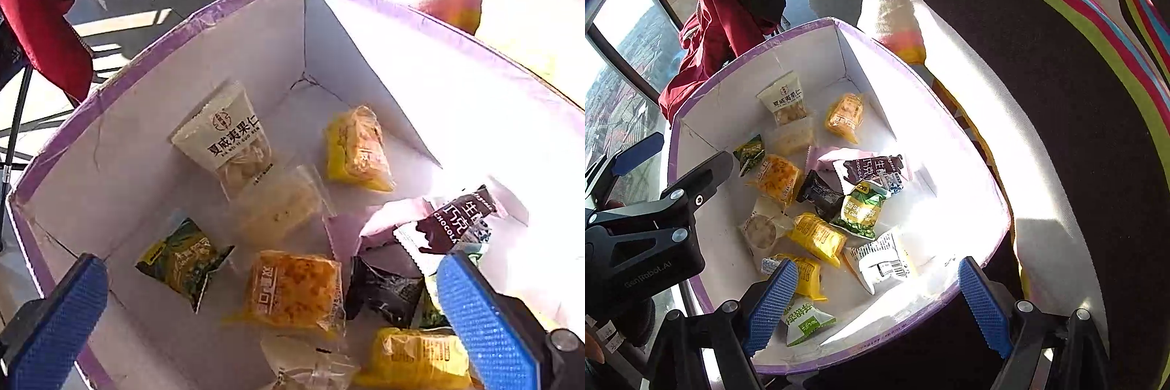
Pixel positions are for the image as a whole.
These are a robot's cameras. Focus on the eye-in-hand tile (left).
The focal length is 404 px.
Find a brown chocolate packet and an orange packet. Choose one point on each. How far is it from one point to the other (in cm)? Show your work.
Brown chocolate packet: at (459, 220), depth ≈ 25.1 cm
Orange packet: at (295, 289), depth ≈ 23.1 cm
Difference across the image ≈ 11.9 cm
Depth difference = 25.1 − 23.1 = 2.0 cm
Straight-line distance = √(difference across the image² + depth difference²) = √(11.9² + 2.0²) = 12.1 cm
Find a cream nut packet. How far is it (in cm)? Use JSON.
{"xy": [224, 133], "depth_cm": 29.3}
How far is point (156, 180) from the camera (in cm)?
28.2
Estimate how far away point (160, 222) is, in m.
0.287
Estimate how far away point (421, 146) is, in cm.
31.2
